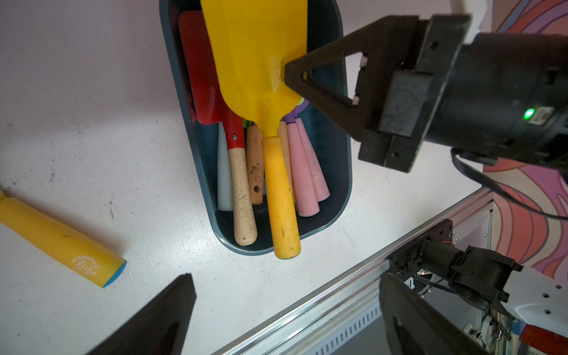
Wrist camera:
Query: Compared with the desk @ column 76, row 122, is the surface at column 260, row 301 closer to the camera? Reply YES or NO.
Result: NO
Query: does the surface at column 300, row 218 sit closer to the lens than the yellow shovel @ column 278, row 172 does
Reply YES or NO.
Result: NO
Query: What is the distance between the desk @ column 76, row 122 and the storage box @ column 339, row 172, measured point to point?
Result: 266 mm
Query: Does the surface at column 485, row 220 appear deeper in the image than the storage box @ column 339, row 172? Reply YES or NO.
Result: YES
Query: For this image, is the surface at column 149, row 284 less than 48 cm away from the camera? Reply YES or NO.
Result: YES
